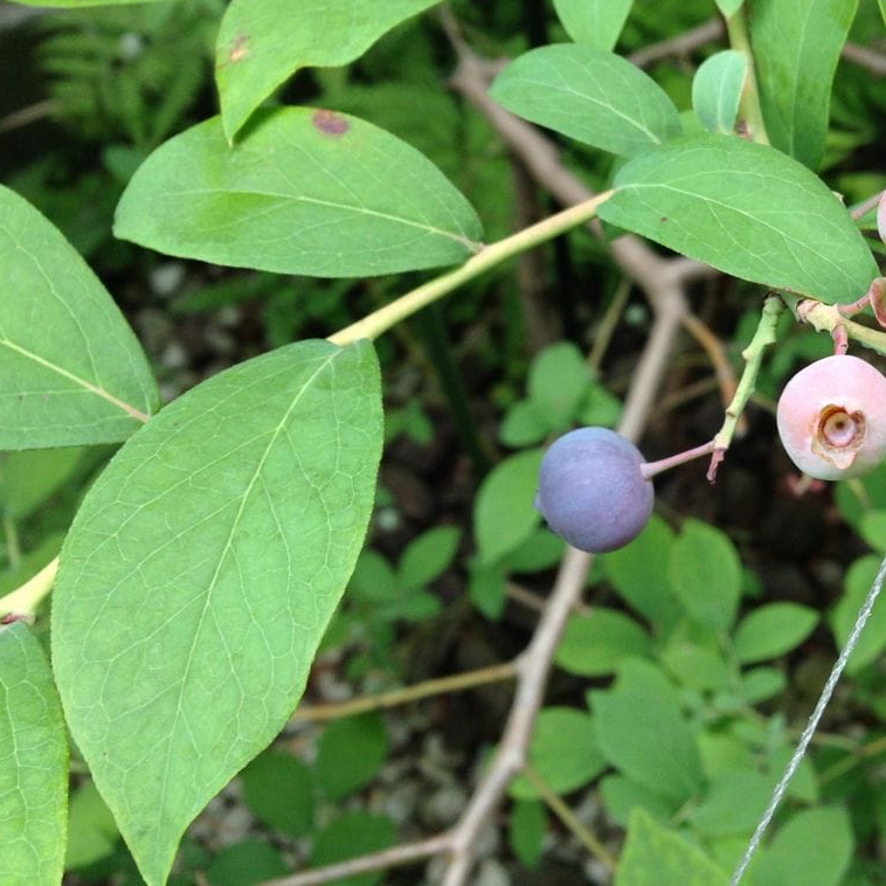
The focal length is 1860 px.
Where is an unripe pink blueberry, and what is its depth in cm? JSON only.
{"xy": [837, 417], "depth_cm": 18.1}
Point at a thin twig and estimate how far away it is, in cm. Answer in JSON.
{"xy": [407, 692], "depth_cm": 35.5}
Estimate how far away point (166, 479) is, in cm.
18.9
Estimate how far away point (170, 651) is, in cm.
17.9
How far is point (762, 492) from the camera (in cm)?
45.9
